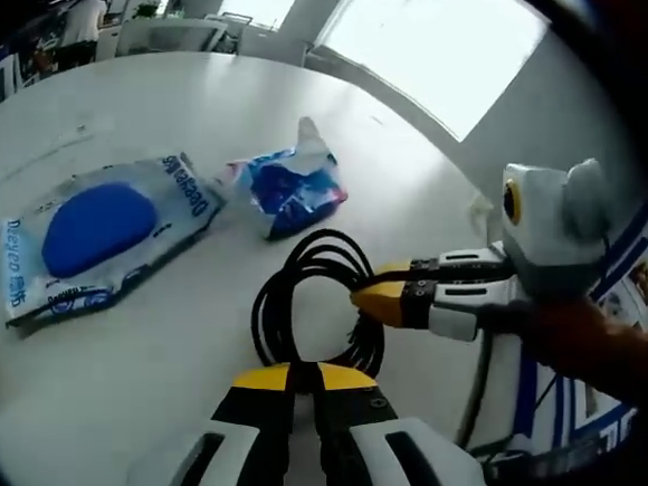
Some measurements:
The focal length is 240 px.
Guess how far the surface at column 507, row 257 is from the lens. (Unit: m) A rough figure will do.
0.13 metres

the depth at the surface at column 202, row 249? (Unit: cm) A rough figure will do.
17 centimetres

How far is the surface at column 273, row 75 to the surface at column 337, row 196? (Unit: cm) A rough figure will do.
49 centimetres

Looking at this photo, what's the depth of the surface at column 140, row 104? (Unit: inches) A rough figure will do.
9 inches

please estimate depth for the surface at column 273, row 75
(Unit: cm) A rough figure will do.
51 centimetres

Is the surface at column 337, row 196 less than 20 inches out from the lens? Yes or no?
yes

